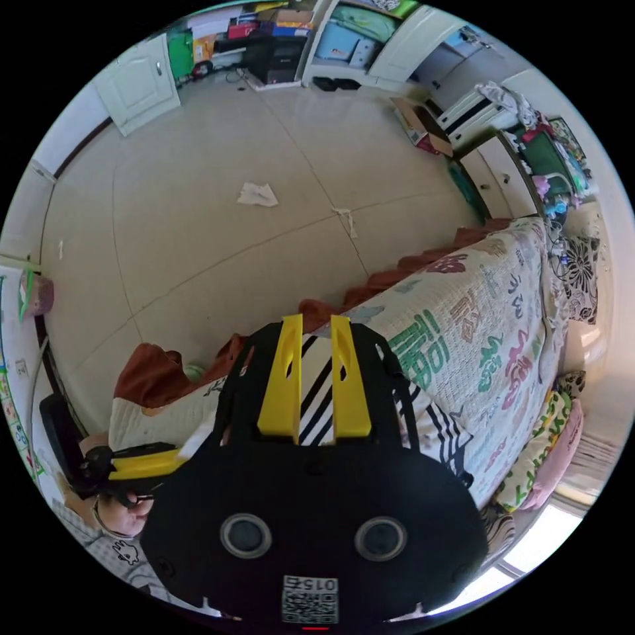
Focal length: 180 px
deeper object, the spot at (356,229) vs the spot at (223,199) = the spot at (356,229)
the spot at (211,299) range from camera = 573 mm
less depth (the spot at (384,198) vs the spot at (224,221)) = the spot at (224,221)
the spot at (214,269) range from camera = 574 mm
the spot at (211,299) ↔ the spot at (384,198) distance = 869 mm
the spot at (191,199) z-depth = 530 mm
